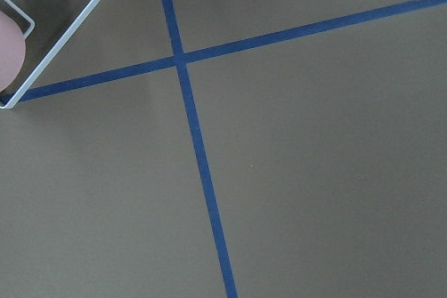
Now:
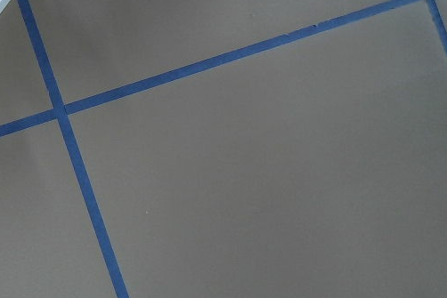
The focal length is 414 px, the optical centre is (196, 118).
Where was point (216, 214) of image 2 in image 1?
[320, 177]
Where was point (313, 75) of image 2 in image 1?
[442, 46]
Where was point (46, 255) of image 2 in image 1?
[155, 192]
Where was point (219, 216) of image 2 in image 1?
[323, 179]
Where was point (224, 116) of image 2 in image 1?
[340, 80]
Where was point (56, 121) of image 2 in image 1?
[175, 68]
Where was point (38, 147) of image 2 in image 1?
[157, 90]
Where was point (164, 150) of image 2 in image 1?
[275, 108]
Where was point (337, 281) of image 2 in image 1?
[437, 262]
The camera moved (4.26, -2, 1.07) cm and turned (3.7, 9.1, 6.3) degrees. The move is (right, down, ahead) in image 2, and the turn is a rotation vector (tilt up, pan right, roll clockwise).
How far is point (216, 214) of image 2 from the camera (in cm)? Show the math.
Match in image 1: (320, 177)
Lens distortion: small
Corrected for the turn = (320, 177) rotated by (-3.7, -9.1, -6.3) degrees = (259, 192)
Shift in x = 259 − 216 = 43 px
Pixels from centre = 259 − 196 = 63 px
Depth = (focal length × move right − pixels from centre × move ahead) / shift = (414 × 4.26 − 63 × 1.07) / 43 = (1763.64 − 67.41) / 43 = 1696.23 / 43 = 39.4 cm
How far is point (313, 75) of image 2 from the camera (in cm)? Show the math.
Match in image 1: (442, 46)
Lens distortion: small
Corrected for the turn = (442, 46) rotated by (-3.7, -9.1, -6.3) degrees = (351, 57)
Shift in x = 351 − 313 = 38 px
Pixels from centre = 351 − 196 = 155 px
Depth = (focal length × move right − pixels from centre × move ahead) / shift = (414 × 4.26 − 155 × 1.07) / 38 = (1763.64 − 165.85) / 38 = 1597.79 / 38 = 42.0 cm
